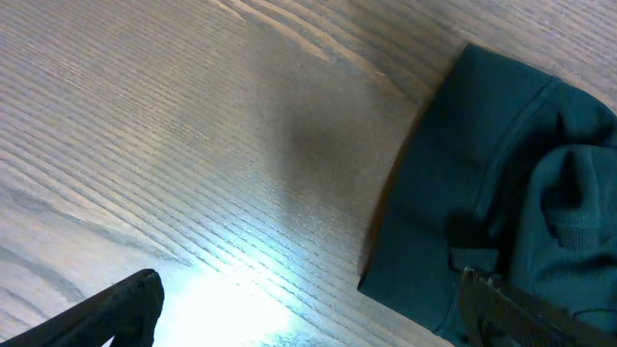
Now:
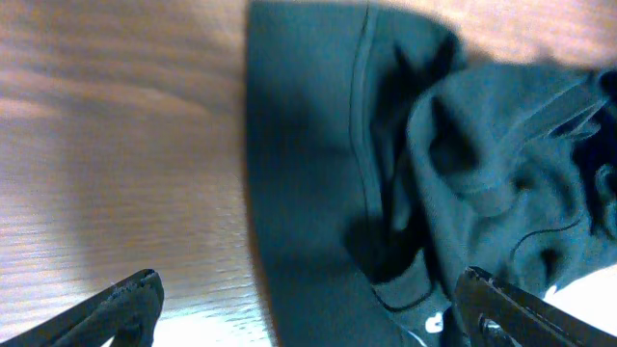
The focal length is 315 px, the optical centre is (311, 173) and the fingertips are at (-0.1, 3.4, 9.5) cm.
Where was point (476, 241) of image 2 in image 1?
[549, 275]
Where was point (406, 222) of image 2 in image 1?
[497, 233]
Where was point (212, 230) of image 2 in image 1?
[367, 166]
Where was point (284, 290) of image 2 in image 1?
[393, 223]
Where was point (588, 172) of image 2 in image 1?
out of view
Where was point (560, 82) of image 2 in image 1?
out of view
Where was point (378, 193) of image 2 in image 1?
[487, 204]
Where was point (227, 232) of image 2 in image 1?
[374, 172]
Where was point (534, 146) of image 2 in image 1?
out of view
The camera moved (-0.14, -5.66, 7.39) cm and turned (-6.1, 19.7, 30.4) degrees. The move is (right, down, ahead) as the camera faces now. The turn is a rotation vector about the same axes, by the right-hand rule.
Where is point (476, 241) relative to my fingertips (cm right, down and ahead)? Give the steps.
Match in image 1: (549, 275)
Lens distortion: small
Corrected for the turn = (549, 275) rotated by (6.1, -19.7, -30.4) degrees = (418, 142)
Disparity in y = 142 - 241 = -99 px
Pixels from centre = 142 - 173 = -31 px
Depth = (focal length * move down - pixels from centre * move ahead) / disparity = (315 * (-5.66) - (-31) * 7.39) / (-99) = (-1782.9 - (-229.09)) / (-99) = -1553.81 / (-99) = 15.7 cm
Right of the camera: about 8.4 cm
Down from the camera: about 3.4 cm
From the fingertips = (right, down, depth) - fingertips = (8.4, 3.4, 15.7) - (-0.1, 3.4, 9.5) = (8.5, 0.0, 6.2) cm
Would the fingertips close on that exact spot? no
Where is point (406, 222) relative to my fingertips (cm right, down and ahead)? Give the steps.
Match in image 1: (497, 233)
Lens distortion: small
Corrected for the turn = (497, 233) rotated by (6.1, -19.7, -30.4) degrees = (371, 132)
Disparity in y = 132 - 222 = -90 px
Pixels from centre = 132 - 173 = -41 px
Depth = (focal length * move down - pixels from centre * move ahead) / disparity = (315 * (-5.66) - (-41) * 7.39) / (-90) = (-1782.9 - (-302.99)) / (-90) = -1479.91 / (-90) = 16.4 cm
Right of the camera = (x - centre x) * depth / focal length = (406 - 311) * 16.4 / 315 = 4.9 cm
Down from the camera = (y - centre y) * depth / focal length = (222 - 173) * 16.4 / 315 = 2.6 cm
From the fingertips = (right, down, depth) - fingertips = (4.9, 2.6, 16.4) - (-0.1, 3.4, 9.5) = (5.0, -0.8, 6.9) cm
Would the fingertips close on that exact spot? no
